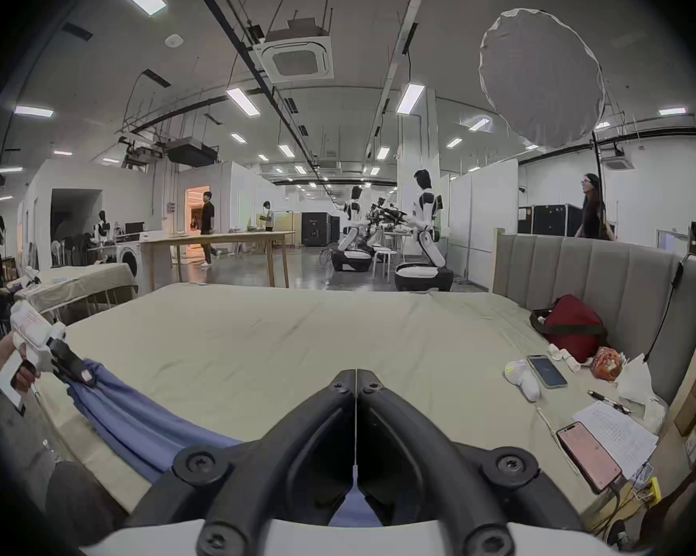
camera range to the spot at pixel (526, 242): 2.7 feet
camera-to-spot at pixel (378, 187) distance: 24.5 feet
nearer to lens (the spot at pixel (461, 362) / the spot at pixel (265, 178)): The spot at pixel (461, 362)
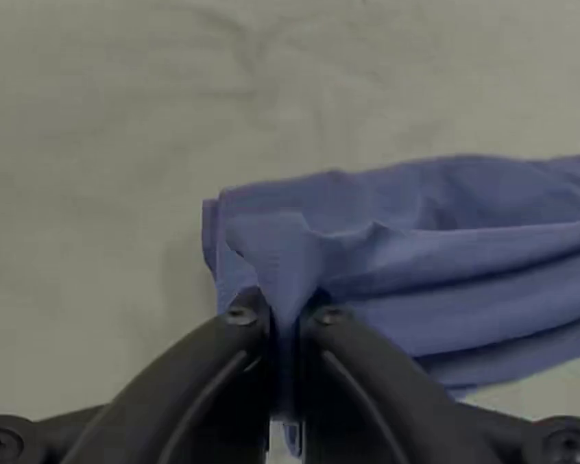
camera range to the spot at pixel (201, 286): 0.6 feet
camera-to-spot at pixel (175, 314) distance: 0.6 feet
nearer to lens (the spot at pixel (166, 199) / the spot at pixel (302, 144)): The spot at pixel (166, 199)
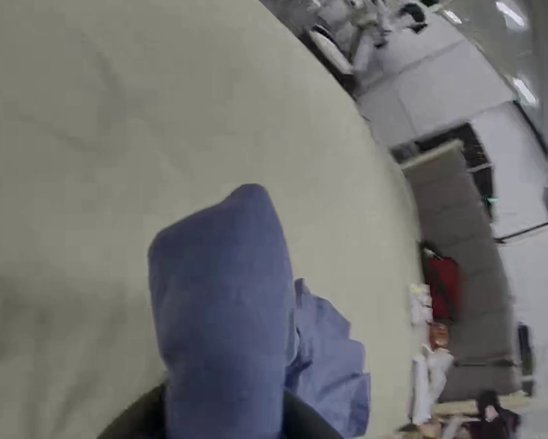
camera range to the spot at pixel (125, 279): 0.6 feet
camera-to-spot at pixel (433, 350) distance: 2.8 feet
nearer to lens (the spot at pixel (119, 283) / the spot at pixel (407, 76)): The spot at pixel (119, 283)
